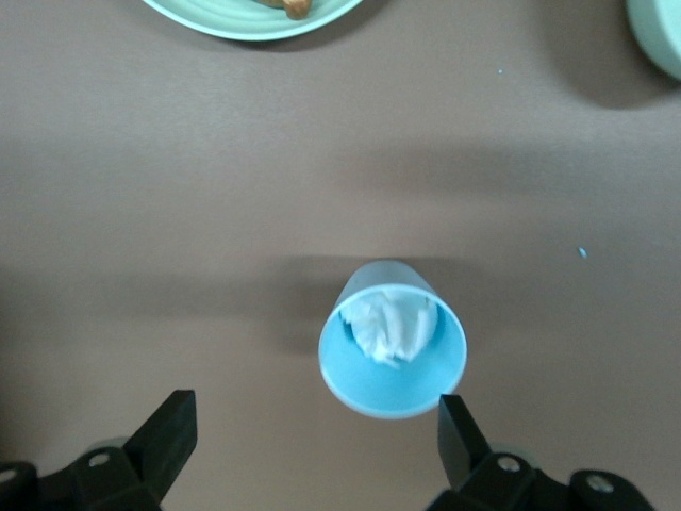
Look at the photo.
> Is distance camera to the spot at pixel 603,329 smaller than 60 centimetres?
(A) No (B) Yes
B
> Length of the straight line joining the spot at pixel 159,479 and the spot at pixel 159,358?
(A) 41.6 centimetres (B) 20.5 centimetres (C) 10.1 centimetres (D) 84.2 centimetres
B
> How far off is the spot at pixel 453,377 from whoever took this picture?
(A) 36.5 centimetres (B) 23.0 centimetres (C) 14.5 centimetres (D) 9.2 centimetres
B
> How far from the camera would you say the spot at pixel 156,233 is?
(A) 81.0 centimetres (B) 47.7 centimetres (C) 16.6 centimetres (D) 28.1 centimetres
D
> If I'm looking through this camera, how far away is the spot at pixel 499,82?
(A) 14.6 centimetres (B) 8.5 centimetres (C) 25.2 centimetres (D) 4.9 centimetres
C
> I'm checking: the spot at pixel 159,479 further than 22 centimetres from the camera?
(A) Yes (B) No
B
